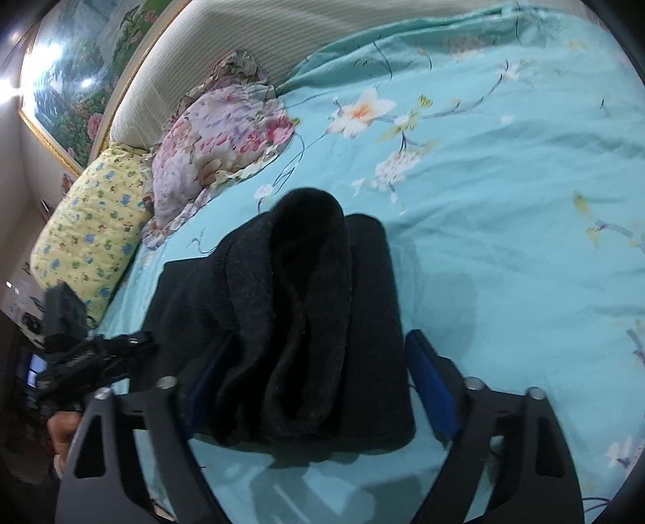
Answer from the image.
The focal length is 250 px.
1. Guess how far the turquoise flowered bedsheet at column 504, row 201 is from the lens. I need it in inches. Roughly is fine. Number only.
4
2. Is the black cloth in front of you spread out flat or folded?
Folded over itself.
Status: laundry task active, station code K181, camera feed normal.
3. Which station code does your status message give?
The station code is K181.
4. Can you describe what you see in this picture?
My gripper is at a dark piece of fabric lying on a bed, with two pillows and a framed picture in the background and part of a person's hand at the left edge.
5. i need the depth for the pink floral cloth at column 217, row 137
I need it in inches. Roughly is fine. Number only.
15
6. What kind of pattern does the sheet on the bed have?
It has a pattern of flowers on thin branches.
